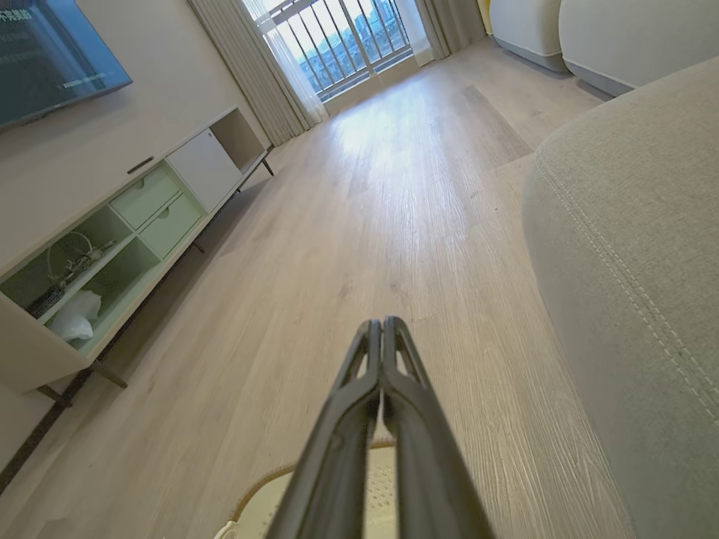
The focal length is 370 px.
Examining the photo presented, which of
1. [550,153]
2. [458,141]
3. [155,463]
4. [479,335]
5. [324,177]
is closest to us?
[550,153]

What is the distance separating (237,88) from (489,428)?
352.2 cm

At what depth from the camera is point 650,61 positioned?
0.807m

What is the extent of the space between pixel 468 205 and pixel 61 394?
1608 millimetres

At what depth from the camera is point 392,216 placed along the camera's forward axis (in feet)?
4.223

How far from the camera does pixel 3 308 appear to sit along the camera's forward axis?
1.056 metres

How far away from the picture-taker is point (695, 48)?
0.648 m

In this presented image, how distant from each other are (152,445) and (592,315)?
1088mm

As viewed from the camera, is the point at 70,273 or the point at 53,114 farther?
the point at 53,114

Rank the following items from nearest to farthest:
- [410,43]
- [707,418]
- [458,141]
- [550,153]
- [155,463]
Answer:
[707,418]
[550,153]
[155,463]
[458,141]
[410,43]

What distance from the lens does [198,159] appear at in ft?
6.410

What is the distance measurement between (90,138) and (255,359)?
63.42 inches

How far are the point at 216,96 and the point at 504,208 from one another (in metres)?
2.761

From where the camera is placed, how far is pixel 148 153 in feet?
7.131

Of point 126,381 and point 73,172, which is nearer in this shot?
point 126,381

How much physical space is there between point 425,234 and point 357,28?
2.842m

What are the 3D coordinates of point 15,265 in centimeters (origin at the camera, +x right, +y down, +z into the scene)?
(-99.6, -1.2, 110.1)

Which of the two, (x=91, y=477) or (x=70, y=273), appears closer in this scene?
(x=91, y=477)

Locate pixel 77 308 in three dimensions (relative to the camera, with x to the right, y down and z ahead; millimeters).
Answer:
(-964, 132, 1308)

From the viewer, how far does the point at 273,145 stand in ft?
11.648

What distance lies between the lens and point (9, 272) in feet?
3.546

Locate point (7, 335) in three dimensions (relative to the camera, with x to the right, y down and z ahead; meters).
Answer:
(-1.041, 0.196, 1.123)

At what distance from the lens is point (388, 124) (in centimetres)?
229.1
